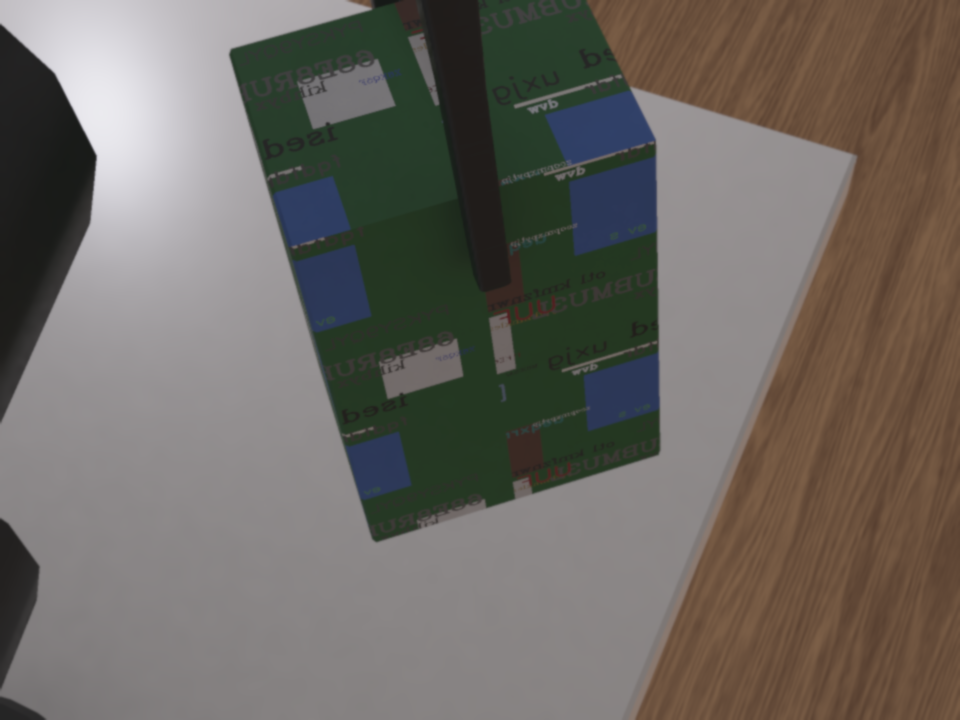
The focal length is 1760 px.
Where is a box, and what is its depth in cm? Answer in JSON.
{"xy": [400, 268], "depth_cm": 37.2}
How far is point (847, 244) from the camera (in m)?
1.93
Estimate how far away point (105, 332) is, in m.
0.74
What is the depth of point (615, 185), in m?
0.37
